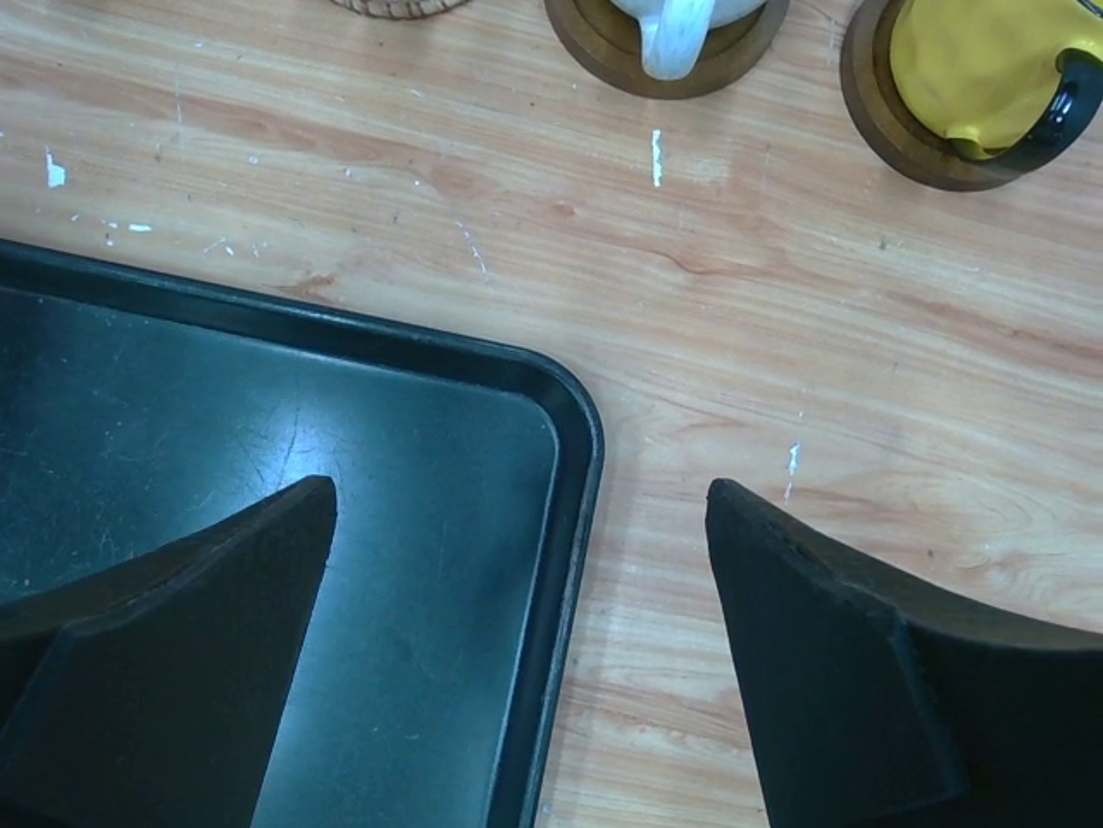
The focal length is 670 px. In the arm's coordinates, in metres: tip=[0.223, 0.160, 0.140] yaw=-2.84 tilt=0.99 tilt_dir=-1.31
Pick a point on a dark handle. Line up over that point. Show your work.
Dark handle: pixel (1055, 128)
Spot straight below the gripper: (511, 496)
Gap right in the picture ≈ 0.174 m
Gap up in the picture ≈ 0.120 m
Picture right, in the arm's axes = (cos(yaw), sin(yaw)) = (cos(-2.84), sin(-2.84)) = (-0.955, -0.297)
Picture up, in the arm's axes = (-sin(yaw), cos(yaw)) = (0.297, -0.955)
Move = gap right * picture right + gap up * picture up = 0.174 * (-0.955, -0.297) + 0.120 * (0.297, -0.955) = (-0.131, -0.166) m
New position = tip + move = (0.223, 0.160) + (-0.131, -0.166) = (0.092, -0.006) m
Length of the move = sqrt((-0.131)^2 + (-0.166)^2) = 0.211 m
Lined up before the move (within 0.02 m)? 0.211 >= 0.02, so no
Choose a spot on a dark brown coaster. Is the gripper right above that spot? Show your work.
Dark brown coaster: pixel (595, 30)
Spot straight below the gripper: (511, 496)
Gap right in the picture ≈ 0.033 m
Gap up in the picture ≈ 0.197 m
Picture right, in the arm's axes = (cos(yaw), sin(yaw)) = (cos(-2.84), sin(-2.84)) = (-0.955, -0.297)
Picture up, in the arm's axes = (-sin(yaw), cos(yaw)) = (0.297, -0.955)
Move = gap right * picture right + gap up * picture up = 0.033 * (-0.955, -0.297) + 0.197 * (0.297, -0.955) = (0.027, -0.198) m
New position = tip + move = (0.223, 0.160) + (0.027, -0.198) = (0.250, -0.038) m
Length of the move = sqrt(0.027^2 + (-0.198)^2) = 0.200 m
Lined up (within 0.02 m)? 0.200 >= 0.02, so no
